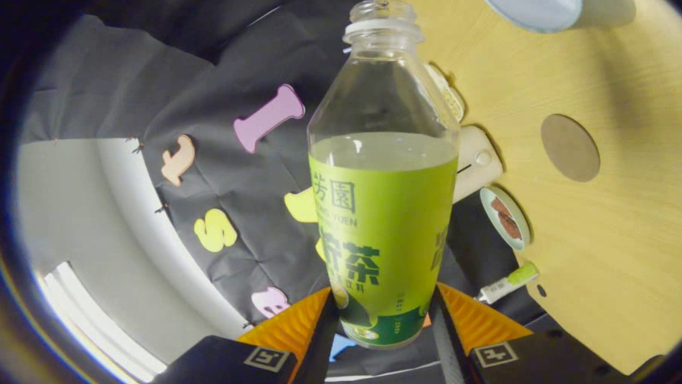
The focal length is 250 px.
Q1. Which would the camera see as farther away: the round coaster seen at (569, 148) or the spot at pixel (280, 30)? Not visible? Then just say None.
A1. the spot at pixel (280, 30)

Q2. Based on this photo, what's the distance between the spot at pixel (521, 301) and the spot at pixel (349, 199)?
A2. 99.6 centimetres

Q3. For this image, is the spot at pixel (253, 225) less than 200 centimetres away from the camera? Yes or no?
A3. yes

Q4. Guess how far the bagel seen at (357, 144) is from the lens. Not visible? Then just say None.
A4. None

